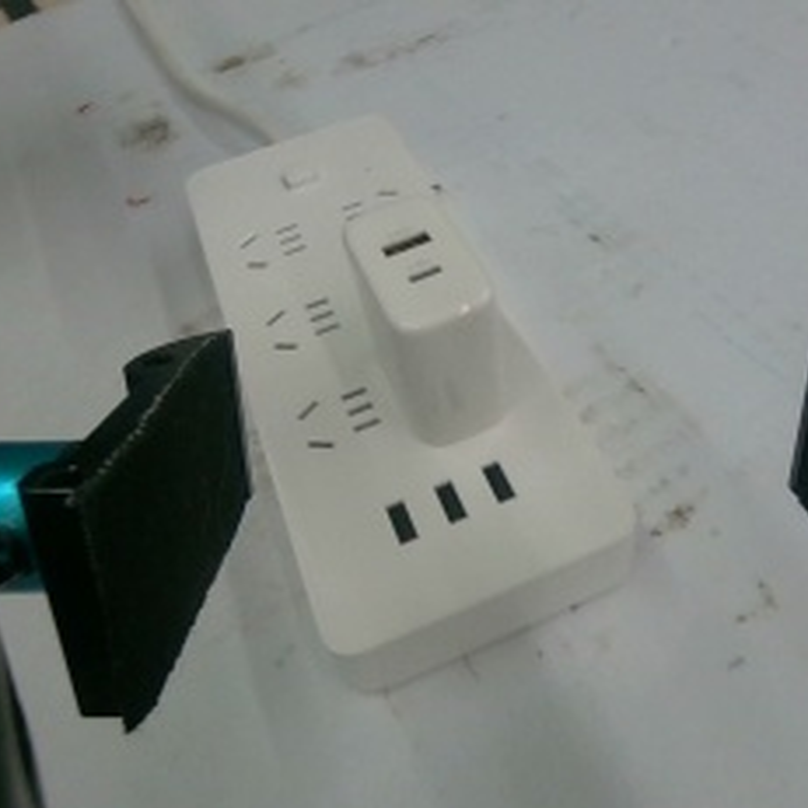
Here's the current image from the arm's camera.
<question>Can you tell whether the white power strip is broader than 0.04m?
[1] Yes
[2] No</question>
<answer>1</answer>
